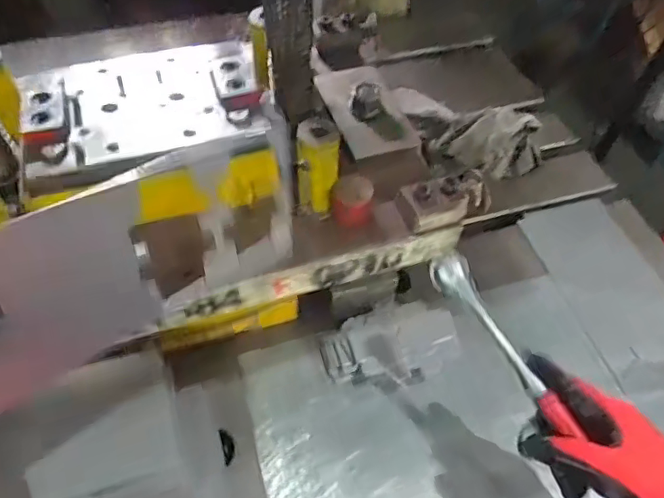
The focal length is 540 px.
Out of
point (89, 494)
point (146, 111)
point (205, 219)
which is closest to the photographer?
point (205, 219)

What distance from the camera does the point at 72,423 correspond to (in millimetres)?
472

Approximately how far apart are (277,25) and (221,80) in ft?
0.294

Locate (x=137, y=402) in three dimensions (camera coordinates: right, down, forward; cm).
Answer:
(-18.2, 14.4, 50.1)

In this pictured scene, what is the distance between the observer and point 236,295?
531 millimetres

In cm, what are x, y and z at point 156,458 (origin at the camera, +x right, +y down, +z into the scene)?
(-16.5, 19.7, 50.3)

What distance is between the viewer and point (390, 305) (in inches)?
23.99

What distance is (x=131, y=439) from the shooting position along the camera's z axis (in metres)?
0.497

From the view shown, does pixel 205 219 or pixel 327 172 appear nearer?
pixel 205 219

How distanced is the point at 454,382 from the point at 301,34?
0.398 m

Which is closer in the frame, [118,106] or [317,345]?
[118,106]

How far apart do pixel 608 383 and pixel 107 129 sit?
0.598m

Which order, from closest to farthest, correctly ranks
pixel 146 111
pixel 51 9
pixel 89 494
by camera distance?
pixel 89 494 → pixel 146 111 → pixel 51 9

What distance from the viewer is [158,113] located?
1.731ft

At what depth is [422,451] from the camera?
547 millimetres

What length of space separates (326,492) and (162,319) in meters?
0.235

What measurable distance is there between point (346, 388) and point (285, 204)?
24.3 cm

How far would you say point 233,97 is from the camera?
0.534 m

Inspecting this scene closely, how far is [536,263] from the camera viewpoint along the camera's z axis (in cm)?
70.1

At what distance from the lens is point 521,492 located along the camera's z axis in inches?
21.04

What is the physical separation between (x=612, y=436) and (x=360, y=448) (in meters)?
0.252

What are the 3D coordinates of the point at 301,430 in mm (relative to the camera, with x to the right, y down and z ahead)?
(-32, 191, 562)

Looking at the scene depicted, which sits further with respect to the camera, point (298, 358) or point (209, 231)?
point (298, 358)
